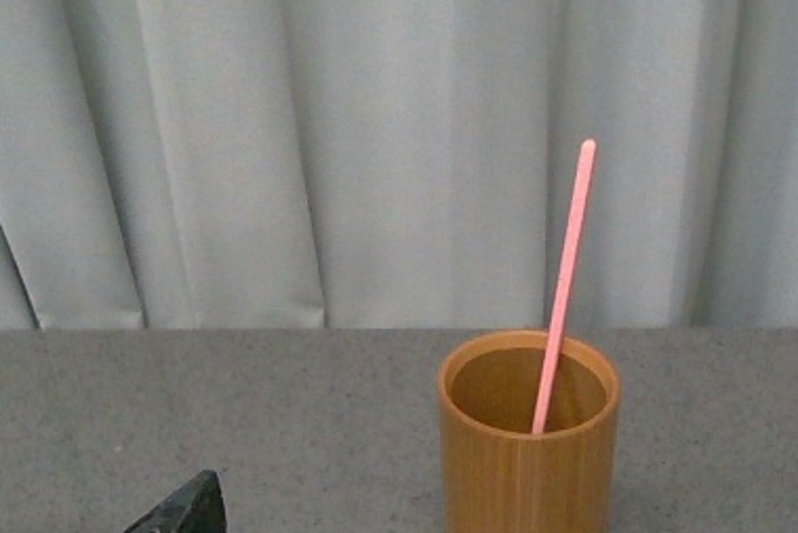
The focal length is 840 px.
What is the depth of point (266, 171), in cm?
58.4
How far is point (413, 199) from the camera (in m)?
0.611
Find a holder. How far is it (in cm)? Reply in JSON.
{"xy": [527, 519], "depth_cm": 36.8}
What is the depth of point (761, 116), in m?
0.624
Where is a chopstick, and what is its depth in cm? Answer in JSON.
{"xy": [563, 285], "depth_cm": 39.9}
